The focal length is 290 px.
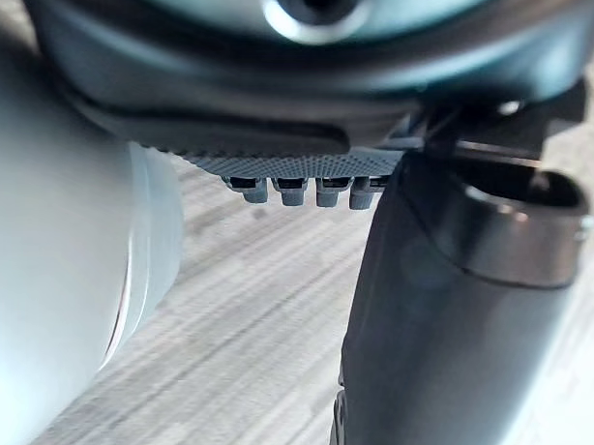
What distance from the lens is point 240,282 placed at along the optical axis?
649 mm

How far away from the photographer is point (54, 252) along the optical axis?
0.273 feet

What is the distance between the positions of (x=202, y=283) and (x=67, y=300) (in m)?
0.56

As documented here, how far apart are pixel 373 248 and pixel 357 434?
0.05 metres

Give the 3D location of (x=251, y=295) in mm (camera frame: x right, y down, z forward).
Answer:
(-105, 167, 654)

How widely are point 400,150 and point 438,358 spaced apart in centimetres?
4.2

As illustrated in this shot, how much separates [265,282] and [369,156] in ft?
2.07

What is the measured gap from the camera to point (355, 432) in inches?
2.79

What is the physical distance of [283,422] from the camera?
25.54 inches

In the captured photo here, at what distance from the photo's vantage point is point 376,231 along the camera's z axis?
65 millimetres

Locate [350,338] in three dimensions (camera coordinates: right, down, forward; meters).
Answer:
(0.014, 0.030, 0.073)

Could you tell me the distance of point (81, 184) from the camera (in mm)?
90

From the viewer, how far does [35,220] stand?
7.8 cm

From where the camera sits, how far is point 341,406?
78mm

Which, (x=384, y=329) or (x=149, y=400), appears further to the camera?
(x=149, y=400)

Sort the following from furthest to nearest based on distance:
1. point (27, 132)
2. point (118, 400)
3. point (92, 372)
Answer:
point (118, 400) → point (92, 372) → point (27, 132)

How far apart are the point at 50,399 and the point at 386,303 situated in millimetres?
104

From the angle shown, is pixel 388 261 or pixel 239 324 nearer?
pixel 388 261

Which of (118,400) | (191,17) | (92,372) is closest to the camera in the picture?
(191,17)

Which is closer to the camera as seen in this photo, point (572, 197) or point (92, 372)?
point (572, 197)

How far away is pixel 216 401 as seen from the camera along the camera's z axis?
1.960 ft

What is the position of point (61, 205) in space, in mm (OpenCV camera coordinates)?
(-66, -5, 85)
